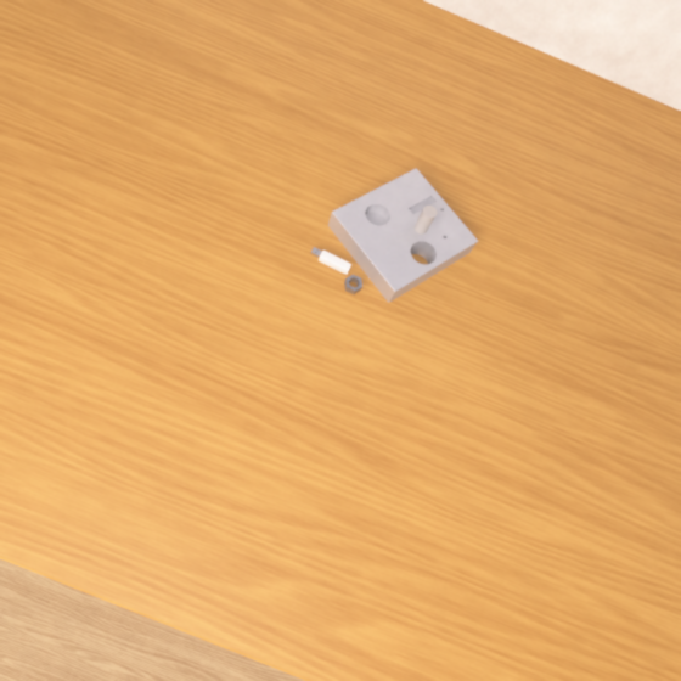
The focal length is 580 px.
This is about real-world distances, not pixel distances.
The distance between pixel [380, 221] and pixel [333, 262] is 8.6 cm.
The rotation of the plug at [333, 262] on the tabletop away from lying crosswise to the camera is 25°.
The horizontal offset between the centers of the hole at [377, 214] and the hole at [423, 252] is 7.3 cm.
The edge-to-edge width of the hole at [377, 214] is 3.1 cm.
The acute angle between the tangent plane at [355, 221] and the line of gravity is 90°.
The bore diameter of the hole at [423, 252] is 3.2 cm.
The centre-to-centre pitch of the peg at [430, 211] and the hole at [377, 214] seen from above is 5.5 cm.
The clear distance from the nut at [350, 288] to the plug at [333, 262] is 0.7 cm.
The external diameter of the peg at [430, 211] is 1.7 cm.
